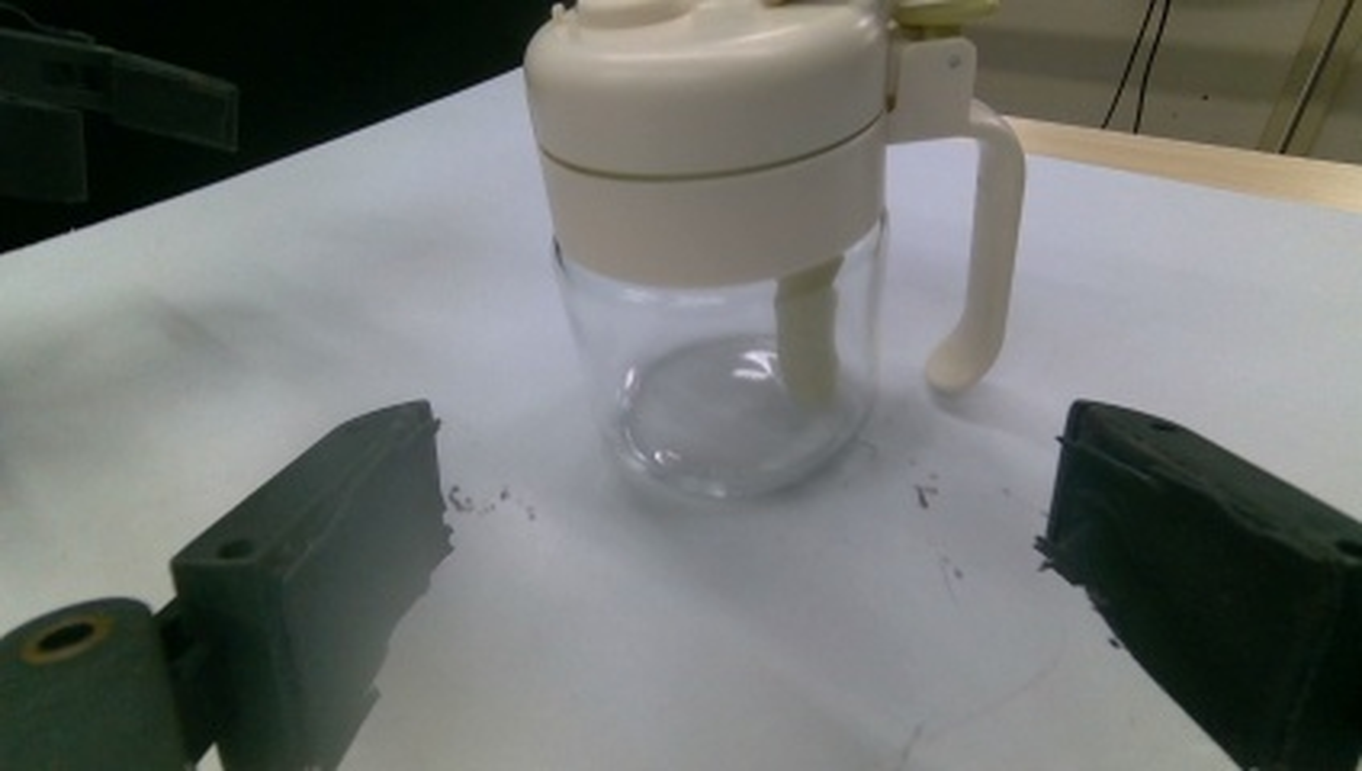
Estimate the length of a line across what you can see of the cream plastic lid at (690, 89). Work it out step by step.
Actual size ≈ 7.2 cm
Edges: (528, 89), (884, 89)
Apparent size = 884 - 528 = 356 px
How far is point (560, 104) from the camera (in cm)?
13.6
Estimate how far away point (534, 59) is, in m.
0.14
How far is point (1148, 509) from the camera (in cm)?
7.6
